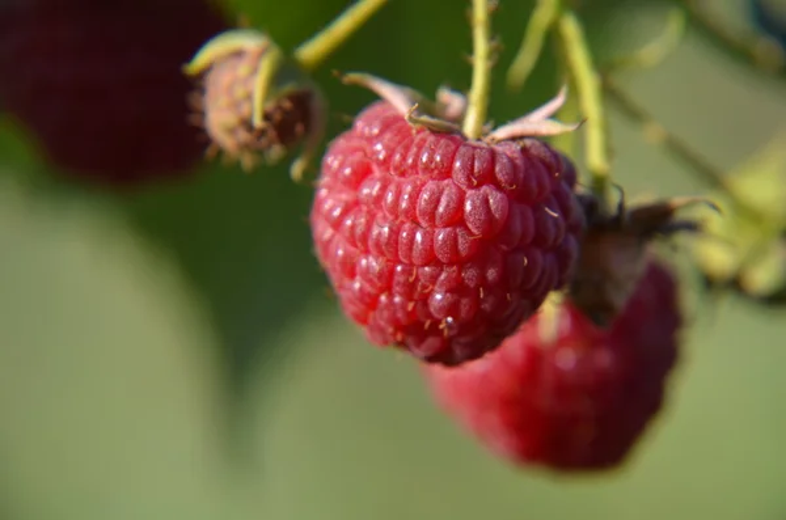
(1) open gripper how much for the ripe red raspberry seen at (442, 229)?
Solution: Roughly 18 millimeters
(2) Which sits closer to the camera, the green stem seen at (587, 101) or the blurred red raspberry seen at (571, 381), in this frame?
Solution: The green stem
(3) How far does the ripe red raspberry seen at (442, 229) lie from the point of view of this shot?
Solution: Roughly 118 millimeters
